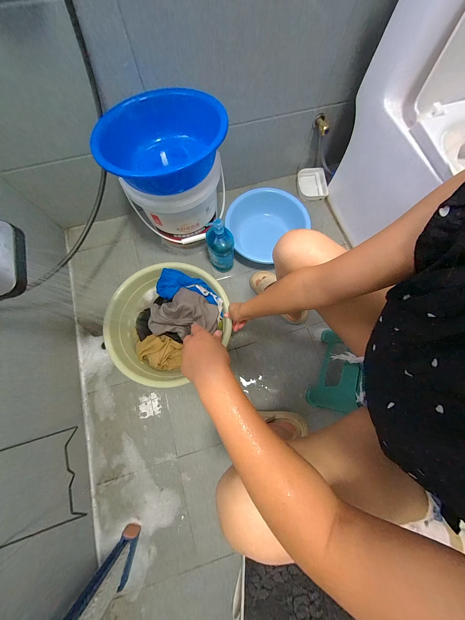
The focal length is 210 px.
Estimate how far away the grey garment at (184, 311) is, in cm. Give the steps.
Edges: (150, 314), (220, 314)
Real span ~ 22.0 cm
Apparent span = 220 - 150 = 70 px
Depth = focal length * real span / apparent span = 210 * 22.0 / 70 = 66.0 cm
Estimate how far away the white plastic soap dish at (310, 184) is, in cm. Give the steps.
Edges: (312, 167), (312, 200)
Real span ~ 15.1 cm
Apparent span = 200 - 167 = 33 px
Depth = focal length * real span / apparent span = 210 * 15.1 / 33 = 96.1 cm
